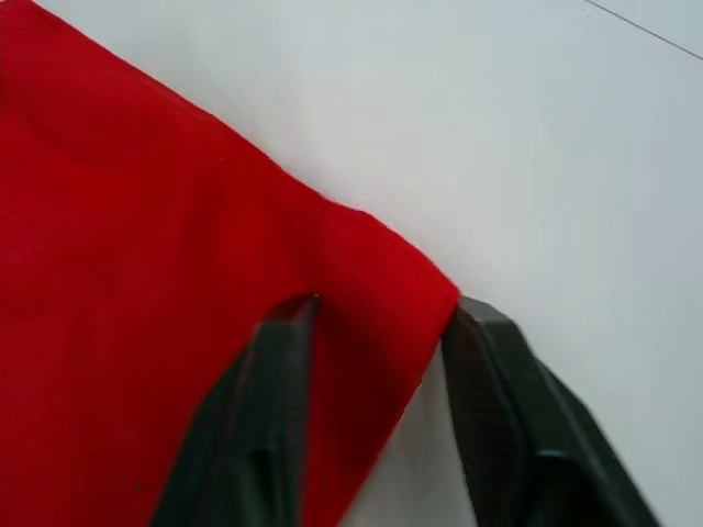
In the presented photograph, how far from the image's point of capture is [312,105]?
0.134m

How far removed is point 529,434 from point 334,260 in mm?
50

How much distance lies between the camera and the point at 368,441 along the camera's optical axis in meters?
0.085

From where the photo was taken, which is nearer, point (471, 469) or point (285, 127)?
point (471, 469)

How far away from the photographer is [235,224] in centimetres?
10.9

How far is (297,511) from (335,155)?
0.300 ft

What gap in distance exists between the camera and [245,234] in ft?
0.355

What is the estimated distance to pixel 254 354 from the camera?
0.224 ft

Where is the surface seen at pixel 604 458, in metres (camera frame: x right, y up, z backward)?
(0.035, -0.027, -0.059)

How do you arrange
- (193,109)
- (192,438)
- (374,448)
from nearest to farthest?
(192,438), (374,448), (193,109)

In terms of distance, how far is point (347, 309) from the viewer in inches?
3.48

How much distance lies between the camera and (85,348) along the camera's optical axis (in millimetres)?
96

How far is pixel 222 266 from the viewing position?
10.6 centimetres

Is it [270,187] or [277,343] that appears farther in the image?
[270,187]

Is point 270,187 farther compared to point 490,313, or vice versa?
point 270,187

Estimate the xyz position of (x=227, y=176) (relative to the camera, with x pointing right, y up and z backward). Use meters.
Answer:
(-0.032, 0.022, -0.111)

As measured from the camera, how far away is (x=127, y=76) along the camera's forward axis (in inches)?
4.70

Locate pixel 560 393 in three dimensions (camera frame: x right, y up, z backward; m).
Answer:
(0.031, -0.020, -0.064)

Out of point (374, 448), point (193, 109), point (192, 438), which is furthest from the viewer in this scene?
point (193, 109)

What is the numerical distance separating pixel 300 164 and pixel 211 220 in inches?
1.23

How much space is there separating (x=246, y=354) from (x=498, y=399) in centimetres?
4.0
